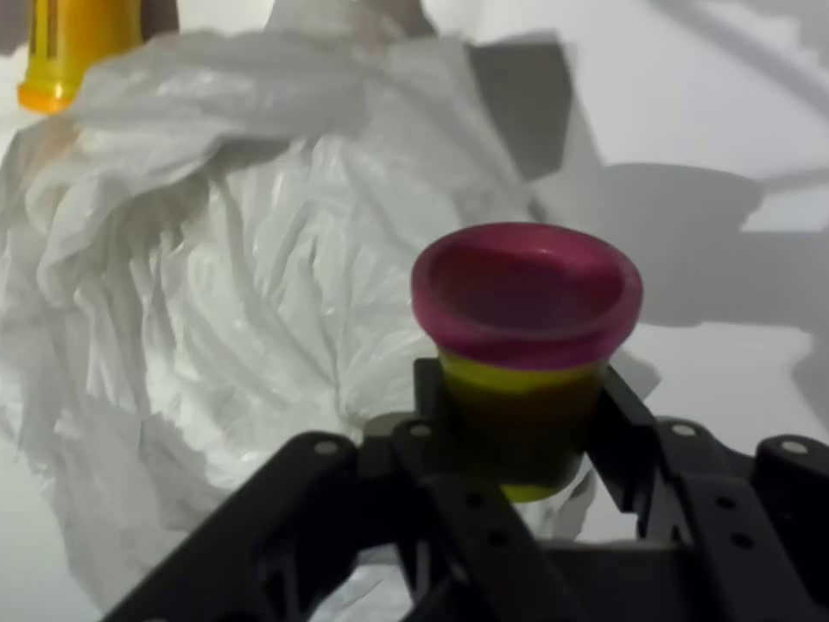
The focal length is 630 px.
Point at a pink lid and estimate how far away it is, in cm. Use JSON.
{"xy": [525, 286], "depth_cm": 15.1}
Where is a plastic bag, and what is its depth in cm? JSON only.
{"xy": [203, 218], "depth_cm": 28.9}
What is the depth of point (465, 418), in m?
0.142
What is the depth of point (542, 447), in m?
0.141
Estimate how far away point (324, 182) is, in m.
0.273
